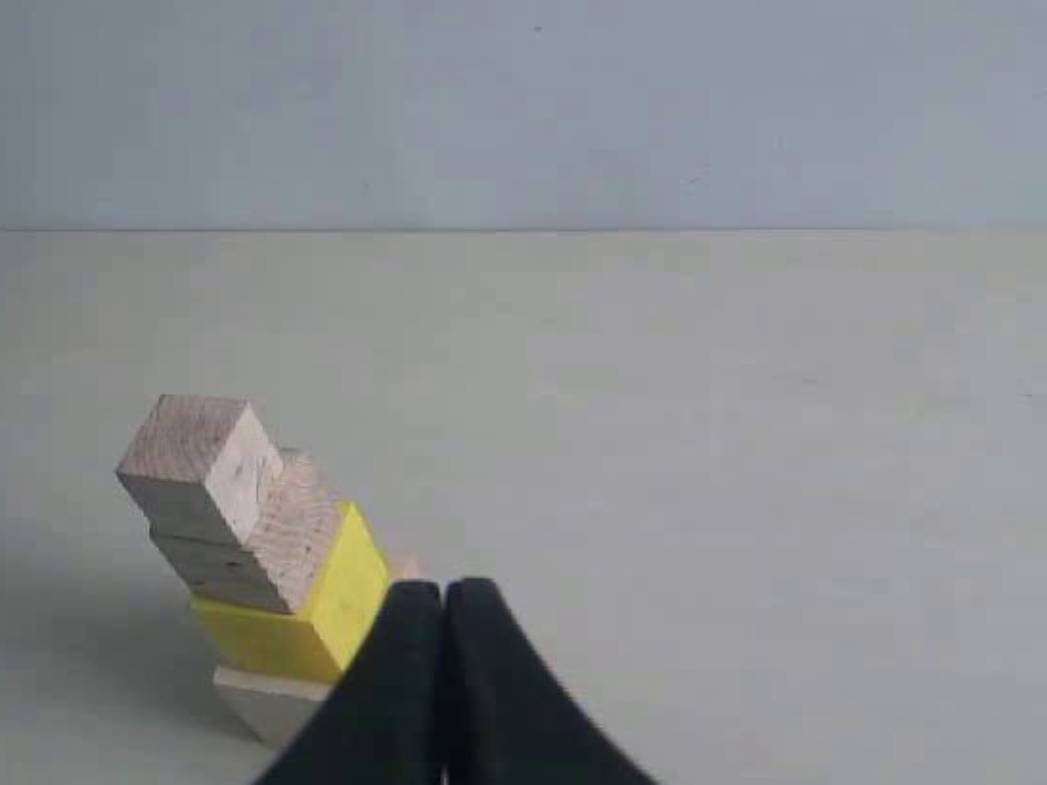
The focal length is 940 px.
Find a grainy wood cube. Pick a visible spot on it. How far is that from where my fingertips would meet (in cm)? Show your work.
Where the fingertips would meet: pixel (444, 652), depth ~ 12.0 cm
Grainy wood cube: pixel (198, 468), depth ~ 32.8 cm
Ahead = object depth - fingertip depth = 32.8 - 12.0 = 20.8 cm
Right of the fingertips ~ -8.3 cm
Down from the fingertips ~ -0.6 cm
Straight-line distance = sqrt(ahead**2 + right**2 + down**2) = sqrt(20.8**2 + (-8.3)**2 + (-0.6)**2) = 22.4 cm
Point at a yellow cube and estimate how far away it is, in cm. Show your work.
Location: (309, 644)
Edges: (228, 662), (383, 561)
Span in the image = sqrt((383 - 228)**2 + (662 - 561)**2) = 185 px
Physical span ~ 8.4 cm
Distance from the camera = focal length * physical span / span in the image = 940 * 8.4 / 185 = 42.7 cm
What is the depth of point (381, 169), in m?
0.726
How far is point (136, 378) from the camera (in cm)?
72.1
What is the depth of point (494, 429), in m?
0.610
